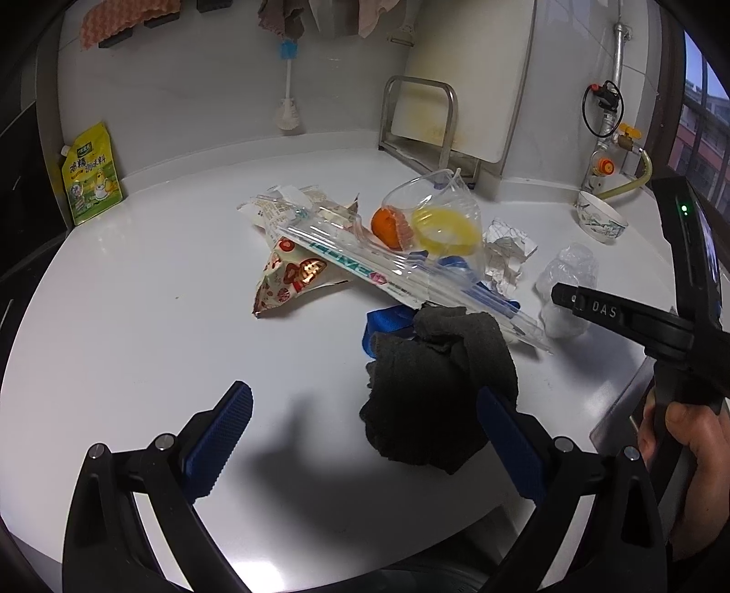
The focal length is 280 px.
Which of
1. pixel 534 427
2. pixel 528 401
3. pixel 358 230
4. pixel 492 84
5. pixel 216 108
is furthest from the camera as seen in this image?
pixel 216 108

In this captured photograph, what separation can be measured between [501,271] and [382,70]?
0.457 m

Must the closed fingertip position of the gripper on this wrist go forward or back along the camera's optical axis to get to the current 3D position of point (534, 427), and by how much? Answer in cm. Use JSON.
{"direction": "back", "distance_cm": 5.8}

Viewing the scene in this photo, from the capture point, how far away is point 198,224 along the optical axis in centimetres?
28.7

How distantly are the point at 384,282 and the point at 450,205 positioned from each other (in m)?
0.099

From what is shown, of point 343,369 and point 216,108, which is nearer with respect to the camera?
point 343,369

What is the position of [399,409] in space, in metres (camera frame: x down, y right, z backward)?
(0.049, 0.016, -0.126)

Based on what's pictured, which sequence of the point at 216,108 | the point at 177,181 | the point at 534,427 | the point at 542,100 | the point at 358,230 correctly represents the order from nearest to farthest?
the point at 534,427 < the point at 358,230 < the point at 542,100 < the point at 216,108 < the point at 177,181

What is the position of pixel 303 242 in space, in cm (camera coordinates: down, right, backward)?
(-4.4, -4.3, -18.8)

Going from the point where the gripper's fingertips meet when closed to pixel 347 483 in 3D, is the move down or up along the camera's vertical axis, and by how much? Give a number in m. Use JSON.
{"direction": "down", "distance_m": 0.061}

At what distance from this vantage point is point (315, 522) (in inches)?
4.37

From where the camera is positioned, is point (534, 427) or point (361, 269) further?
point (361, 269)

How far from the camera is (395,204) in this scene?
0.701ft

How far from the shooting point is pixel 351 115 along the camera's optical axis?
0.459 metres

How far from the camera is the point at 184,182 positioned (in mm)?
386

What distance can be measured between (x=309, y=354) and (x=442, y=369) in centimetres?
9.4

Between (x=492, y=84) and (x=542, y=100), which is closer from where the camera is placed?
(x=492, y=84)

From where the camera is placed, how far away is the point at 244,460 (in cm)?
13.0

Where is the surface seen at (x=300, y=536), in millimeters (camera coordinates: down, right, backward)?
(118, -33, -105)

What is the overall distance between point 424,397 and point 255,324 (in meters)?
0.135

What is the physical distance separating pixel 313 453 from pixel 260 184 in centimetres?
36.9

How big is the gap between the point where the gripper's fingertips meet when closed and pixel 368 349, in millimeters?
56

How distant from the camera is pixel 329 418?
155mm

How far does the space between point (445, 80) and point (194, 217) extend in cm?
41.2

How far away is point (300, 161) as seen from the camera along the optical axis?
1.454 feet

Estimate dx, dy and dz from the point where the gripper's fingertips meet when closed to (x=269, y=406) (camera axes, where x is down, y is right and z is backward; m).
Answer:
(0.026, -0.058, -0.024)

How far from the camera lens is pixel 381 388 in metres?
0.130
